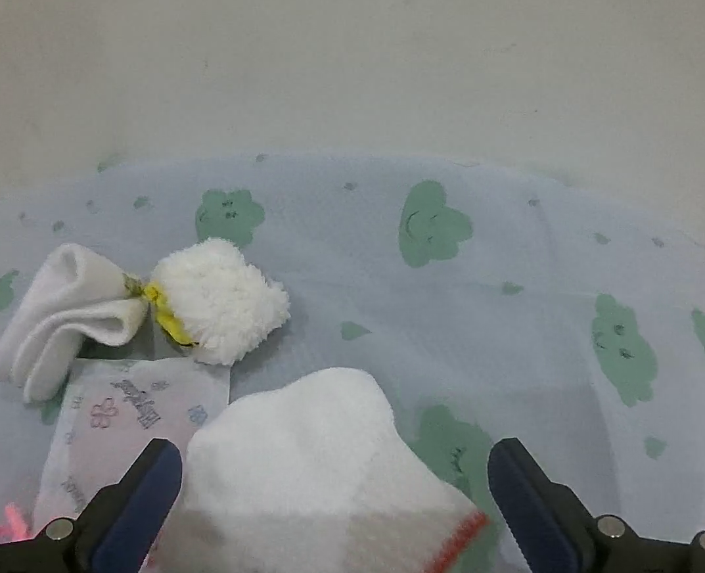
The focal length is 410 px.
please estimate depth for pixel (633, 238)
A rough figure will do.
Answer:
0.24m
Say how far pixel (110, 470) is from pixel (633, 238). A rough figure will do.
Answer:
0.34m
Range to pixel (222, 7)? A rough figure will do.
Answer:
0.21m
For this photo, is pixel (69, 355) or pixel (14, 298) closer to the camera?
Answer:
pixel (69, 355)
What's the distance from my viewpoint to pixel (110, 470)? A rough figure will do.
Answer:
0.12m
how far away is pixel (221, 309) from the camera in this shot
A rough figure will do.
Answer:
0.15m
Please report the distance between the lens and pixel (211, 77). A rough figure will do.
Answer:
0.25m
